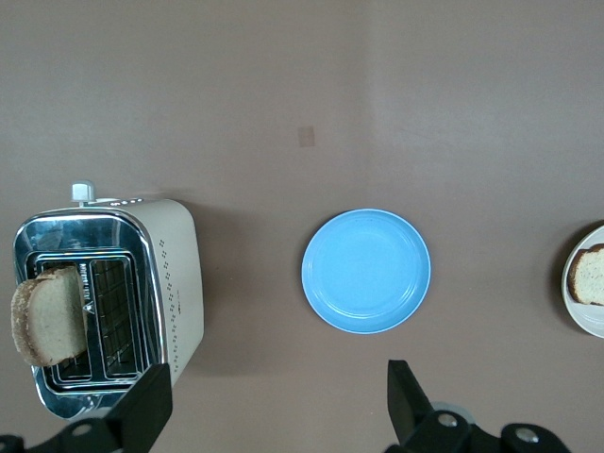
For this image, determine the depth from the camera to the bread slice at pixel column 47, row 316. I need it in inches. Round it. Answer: roughly 15 in
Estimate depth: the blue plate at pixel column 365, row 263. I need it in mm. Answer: roughly 573 mm
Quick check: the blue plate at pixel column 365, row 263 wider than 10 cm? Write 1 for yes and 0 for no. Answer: 1
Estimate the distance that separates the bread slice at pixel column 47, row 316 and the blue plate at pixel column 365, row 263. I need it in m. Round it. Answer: roughly 0.41 m
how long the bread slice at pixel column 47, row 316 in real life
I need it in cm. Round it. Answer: roughly 10 cm
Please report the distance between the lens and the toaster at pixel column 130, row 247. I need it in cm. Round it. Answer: roughly 39 cm
